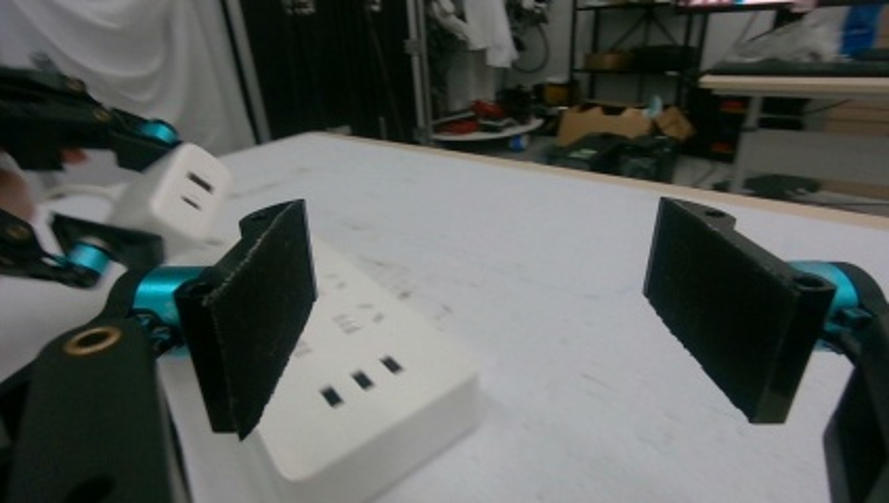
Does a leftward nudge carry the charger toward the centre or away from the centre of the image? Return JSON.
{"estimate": "away from the centre"}
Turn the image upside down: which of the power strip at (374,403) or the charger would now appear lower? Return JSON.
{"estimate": "the charger"}
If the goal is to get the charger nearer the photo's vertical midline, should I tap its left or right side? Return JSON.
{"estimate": "left"}
